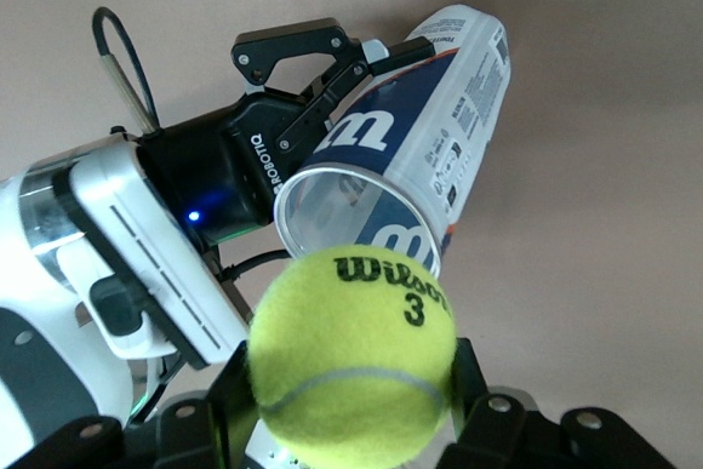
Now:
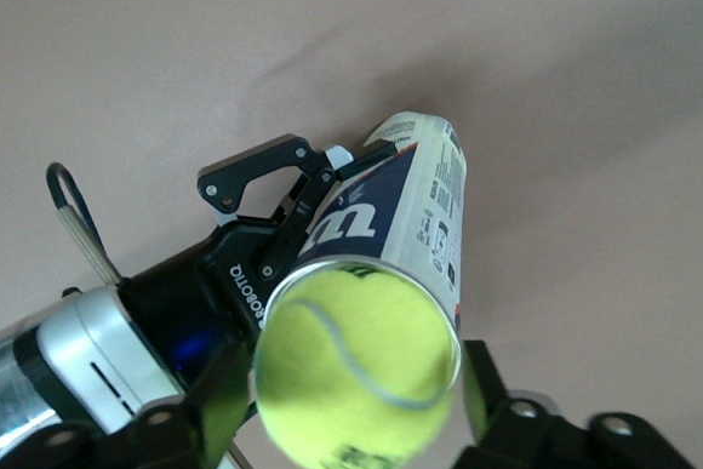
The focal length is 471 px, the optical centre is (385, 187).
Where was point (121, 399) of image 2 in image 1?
[136, 238]
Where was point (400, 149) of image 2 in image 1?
[439, 52]
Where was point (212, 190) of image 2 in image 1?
[244, 60]
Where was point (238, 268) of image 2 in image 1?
[258, 137]
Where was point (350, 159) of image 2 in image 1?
[386, 55]
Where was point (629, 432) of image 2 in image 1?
on the gripper
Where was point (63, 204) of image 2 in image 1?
[106, 52]
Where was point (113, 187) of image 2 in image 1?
[174, 29]
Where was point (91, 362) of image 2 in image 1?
[111, 205]
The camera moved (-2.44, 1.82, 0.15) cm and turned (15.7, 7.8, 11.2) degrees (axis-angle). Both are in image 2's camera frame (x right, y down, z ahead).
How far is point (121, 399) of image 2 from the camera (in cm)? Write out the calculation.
In image 1: (136, 238)
Lens distortion: small
Without the rotation = (136, 238) rotated by (-15.7, -7.8, -11.2) degrees = (50, 453)
Parallax in x = 50 - 121 = -71 px
Pixels from centre = 50 - 385 = -335 px
Depth = (focal length · move right - pixels from centre · move ahead) / parallax = (471 · (-2.44) - (-335) · 0.15) / (-71) = (-1149.24 - (-50.25)) / (-71) = -1098.99 / (-71) = 15.5 cm
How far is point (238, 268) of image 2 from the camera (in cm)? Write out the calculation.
In image 1: (258, 137)
Lens distortion: small
Without the rotation = (258, 137) rotated by (-15.7, -7.8, -11.2) degrees = (189, 301)
Parallax in x = 189 - 238 = -49 px
Pixels from centre = 189 - 385 = -196 px
Depth = (focal length · move right - pixels from centre · move ahead) / parallax = (471 · (-2.44) - (-196) · 0.15) / (-49) = (-1149.24 - (-29.4)) / (-49) = -1119.84 / (-49) = 22.9 cm
